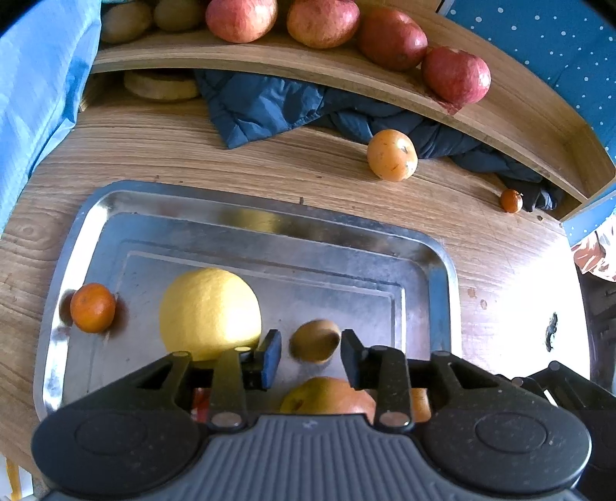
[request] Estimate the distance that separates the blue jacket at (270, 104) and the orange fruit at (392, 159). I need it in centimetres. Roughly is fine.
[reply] 11
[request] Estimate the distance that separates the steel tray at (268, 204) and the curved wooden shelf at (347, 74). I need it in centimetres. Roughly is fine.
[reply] 13
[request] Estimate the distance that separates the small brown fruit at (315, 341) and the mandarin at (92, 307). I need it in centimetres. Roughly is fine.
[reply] 14
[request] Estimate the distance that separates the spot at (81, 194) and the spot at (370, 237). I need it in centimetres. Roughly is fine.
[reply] 25
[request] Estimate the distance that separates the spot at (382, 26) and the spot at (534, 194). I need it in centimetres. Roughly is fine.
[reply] 27
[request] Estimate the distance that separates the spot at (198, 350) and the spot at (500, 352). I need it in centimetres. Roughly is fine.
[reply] 24
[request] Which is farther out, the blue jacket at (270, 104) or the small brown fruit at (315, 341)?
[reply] blue jacket
